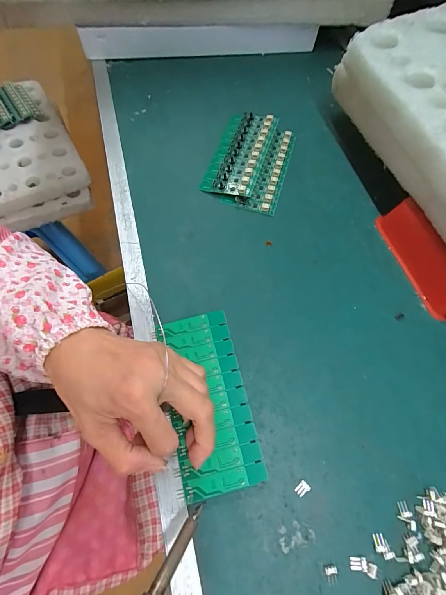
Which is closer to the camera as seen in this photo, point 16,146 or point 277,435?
point 277,435

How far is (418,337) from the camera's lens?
0.953 ft

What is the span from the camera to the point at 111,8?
0.38 metres

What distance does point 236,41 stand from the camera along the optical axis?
44.6 cm

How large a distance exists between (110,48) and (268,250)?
37.1 cm

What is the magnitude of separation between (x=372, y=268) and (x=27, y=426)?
1.267 feet

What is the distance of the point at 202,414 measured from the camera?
8.25 inches

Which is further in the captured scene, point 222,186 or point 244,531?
point 222,186

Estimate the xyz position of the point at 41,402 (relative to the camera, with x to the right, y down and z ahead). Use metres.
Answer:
(-0.183, 0.106, 0.310)

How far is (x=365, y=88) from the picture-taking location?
1.043ft

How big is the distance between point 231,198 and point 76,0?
305mm

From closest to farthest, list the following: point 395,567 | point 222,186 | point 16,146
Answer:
point 395,567 < point 222,186 < point 16,146

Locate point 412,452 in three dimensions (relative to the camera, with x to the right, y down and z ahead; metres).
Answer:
(0.154, 0.126, 0.248)

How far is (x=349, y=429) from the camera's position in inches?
9.99

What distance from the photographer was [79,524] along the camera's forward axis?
32.6 centimetres

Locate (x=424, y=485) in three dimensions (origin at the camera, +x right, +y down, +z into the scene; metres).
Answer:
(0.156, 0.146, 0.237)

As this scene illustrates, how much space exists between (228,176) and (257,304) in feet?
0.52

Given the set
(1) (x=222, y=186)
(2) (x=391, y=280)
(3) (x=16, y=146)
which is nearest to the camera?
(2) (x=391, y=280)

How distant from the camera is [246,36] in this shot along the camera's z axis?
444mm

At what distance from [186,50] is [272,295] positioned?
398 mm

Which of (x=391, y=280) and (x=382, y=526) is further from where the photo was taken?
(x=391, y=280)

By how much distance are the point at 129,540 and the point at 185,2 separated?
25.37 inches

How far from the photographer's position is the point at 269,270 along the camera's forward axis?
317 mm
